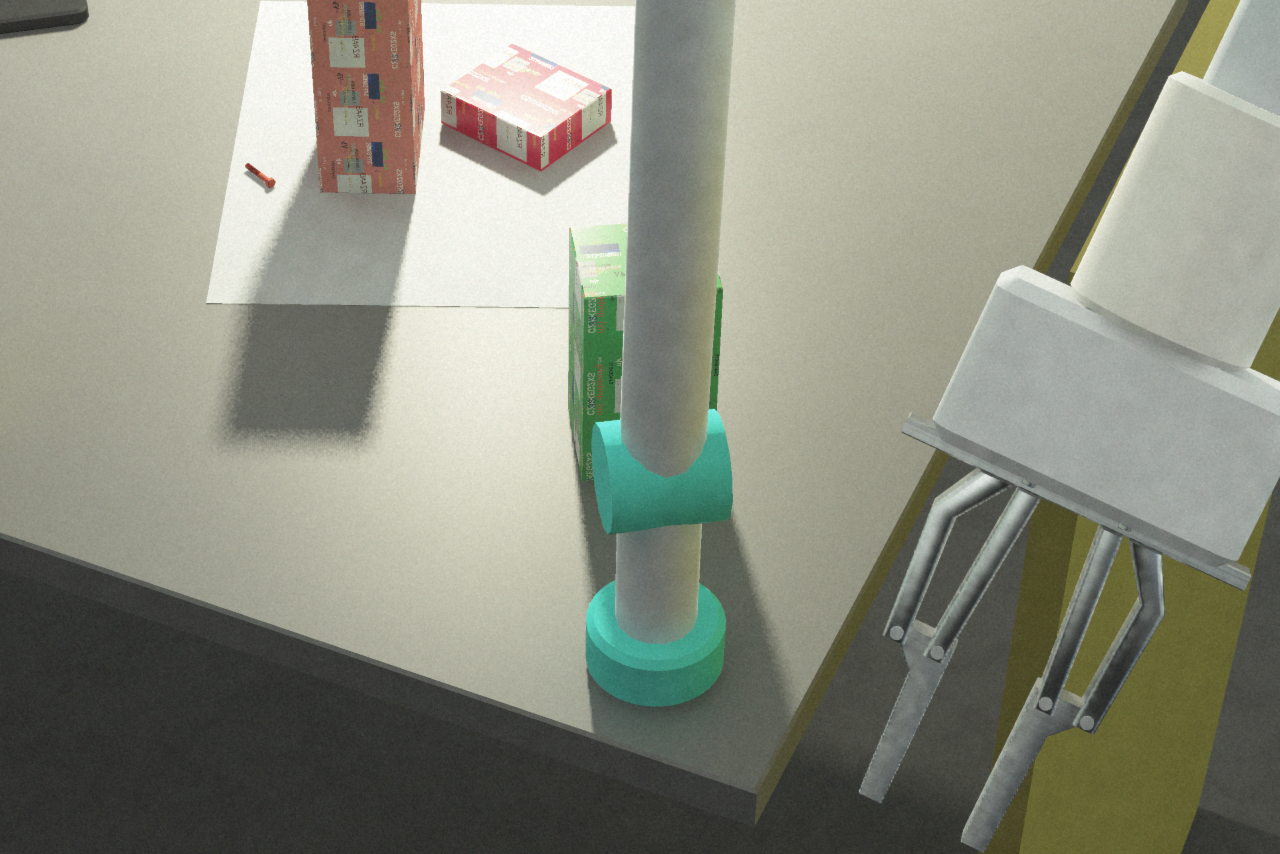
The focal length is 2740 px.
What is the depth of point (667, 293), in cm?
126.8
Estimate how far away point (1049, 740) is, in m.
1.318
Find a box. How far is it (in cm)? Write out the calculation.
Position in the image: (526, 106)
Edges: (464, 76), (589, 136)
Size in pixels = sqrt((589 - 464)**2 + (136 - 76)**2) = 139 px
Real size ~ 9.4 cm
Depth = focal length * real size / size in pixels = 2740 * 9.4 / 139 = 185.3 cm
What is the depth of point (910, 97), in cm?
187.5
